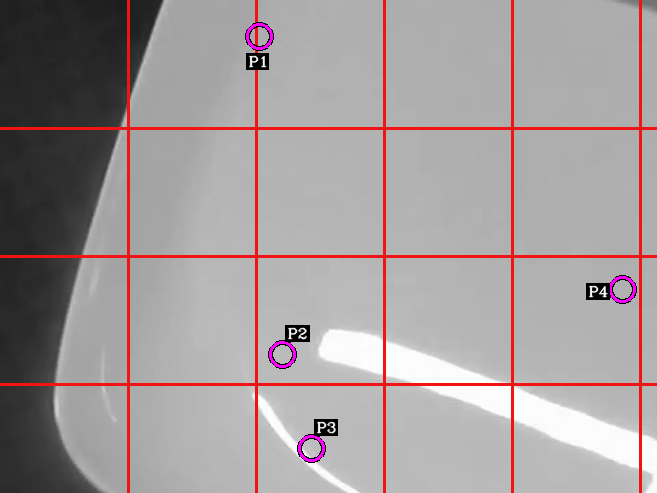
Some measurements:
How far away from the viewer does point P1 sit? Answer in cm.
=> 40.6
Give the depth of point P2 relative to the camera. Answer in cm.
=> 37.0
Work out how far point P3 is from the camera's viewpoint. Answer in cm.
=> 36.1
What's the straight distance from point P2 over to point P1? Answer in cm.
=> 10.7
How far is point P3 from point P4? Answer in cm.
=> 10.7
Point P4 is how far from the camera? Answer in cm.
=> 37.9
